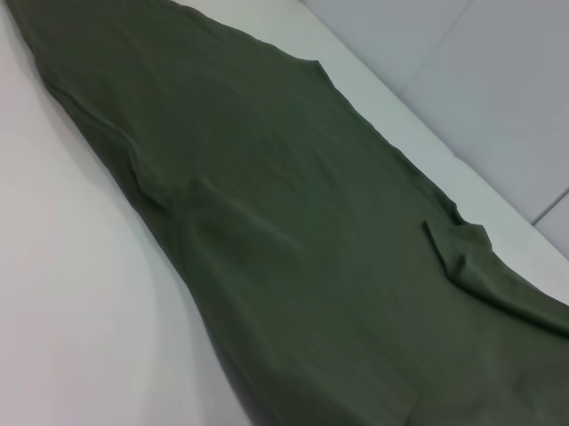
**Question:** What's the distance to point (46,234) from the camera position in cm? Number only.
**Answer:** 27.6

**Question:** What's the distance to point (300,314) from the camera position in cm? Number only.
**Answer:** 35.0

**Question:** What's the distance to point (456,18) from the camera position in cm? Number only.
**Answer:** 106.8

